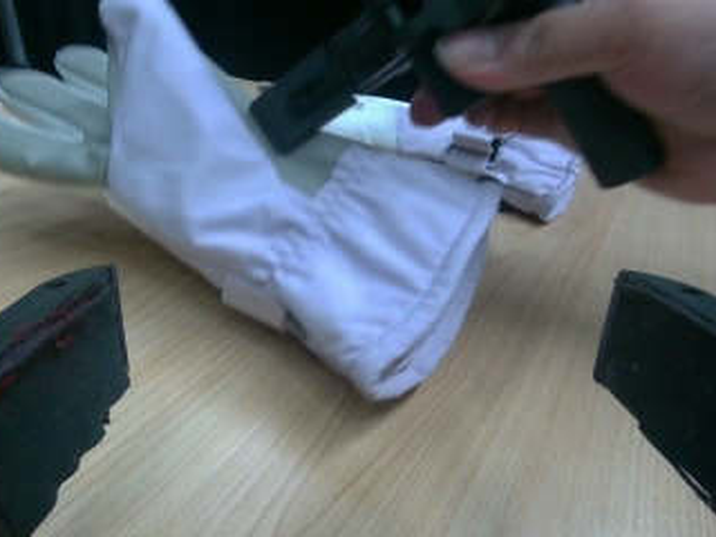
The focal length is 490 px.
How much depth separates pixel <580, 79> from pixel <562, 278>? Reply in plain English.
Around 9.2 cm deeper.

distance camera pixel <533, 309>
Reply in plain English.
Roughly 23.7 cm.

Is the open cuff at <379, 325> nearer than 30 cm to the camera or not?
yep

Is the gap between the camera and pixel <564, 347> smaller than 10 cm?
nope

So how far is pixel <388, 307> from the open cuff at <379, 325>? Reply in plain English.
About 0.8 cm apart.

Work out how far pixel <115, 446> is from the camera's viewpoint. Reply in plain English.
Depth: 14.5 cm.

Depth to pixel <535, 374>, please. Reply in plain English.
Somewhere near 19.8 cm.

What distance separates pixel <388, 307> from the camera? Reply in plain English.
That's 17.3 cm.

